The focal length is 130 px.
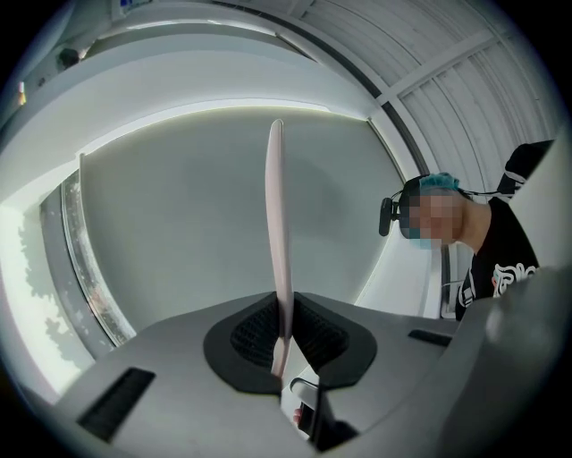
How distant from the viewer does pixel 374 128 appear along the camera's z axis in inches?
40.31

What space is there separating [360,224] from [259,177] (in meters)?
0.43

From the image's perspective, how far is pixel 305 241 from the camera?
359 mm

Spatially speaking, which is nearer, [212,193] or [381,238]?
[212,193]

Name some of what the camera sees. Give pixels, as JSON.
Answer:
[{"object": "handle", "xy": [276, 223]}]

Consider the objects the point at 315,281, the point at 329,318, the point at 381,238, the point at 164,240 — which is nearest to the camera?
the point at 329,318

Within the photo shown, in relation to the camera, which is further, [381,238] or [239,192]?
[381,238]

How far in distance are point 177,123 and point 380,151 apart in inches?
53.22

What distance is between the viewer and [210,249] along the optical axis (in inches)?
9.75

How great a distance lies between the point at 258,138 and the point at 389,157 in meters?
1.38

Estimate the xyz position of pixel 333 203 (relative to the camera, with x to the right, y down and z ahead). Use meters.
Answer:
(0.161, -0.084, 0.449)

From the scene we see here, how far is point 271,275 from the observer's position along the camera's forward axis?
0.30m

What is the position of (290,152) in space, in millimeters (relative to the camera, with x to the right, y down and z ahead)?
(12, -241, 400)

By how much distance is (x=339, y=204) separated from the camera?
1.520ft

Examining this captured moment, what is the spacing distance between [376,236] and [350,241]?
22.1cm

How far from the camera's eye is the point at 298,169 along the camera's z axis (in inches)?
15.71

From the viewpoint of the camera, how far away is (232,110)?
1.071 feet

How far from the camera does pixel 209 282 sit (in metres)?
0.23
